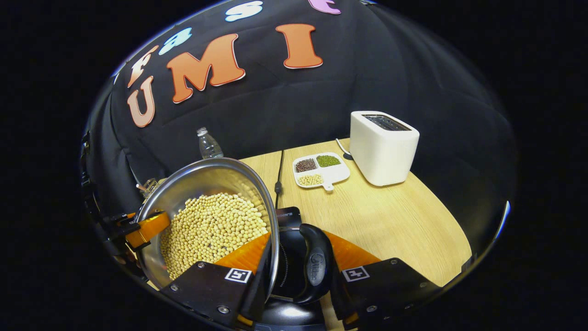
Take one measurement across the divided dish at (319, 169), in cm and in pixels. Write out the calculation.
Actual size ~ 16.1 cm
Edge pixels: (294, 177), (348, 167)
Size in the image = sqrt((348 - 294)**2 + (177 - 167)**2) = 55 px
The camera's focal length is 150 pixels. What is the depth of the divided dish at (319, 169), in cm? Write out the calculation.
Depth = focal length * actual size / size in the image = 150 * 16.1 / 55 = 43.9 cm
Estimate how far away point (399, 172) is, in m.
0.300
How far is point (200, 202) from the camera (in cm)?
20.9
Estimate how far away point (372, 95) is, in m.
0.547
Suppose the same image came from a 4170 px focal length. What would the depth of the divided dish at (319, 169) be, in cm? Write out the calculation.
Depth = focal length * actual size / size in the image = 4170 * 16.1 / 55 = 1220.7 cm
